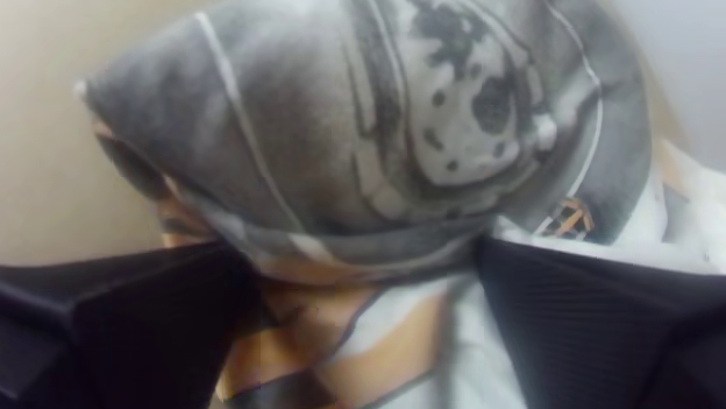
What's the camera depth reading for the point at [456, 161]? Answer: The point at [456, 161] sits about 0.081 meters away.
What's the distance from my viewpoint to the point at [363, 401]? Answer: Looks like 0.085 meters.
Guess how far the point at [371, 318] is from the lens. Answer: 0.089 meters, roughly.
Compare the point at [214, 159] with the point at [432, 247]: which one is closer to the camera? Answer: The point at [214, 159], I think.
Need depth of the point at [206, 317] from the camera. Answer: 0.075 meters.
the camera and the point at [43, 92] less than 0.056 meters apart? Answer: No
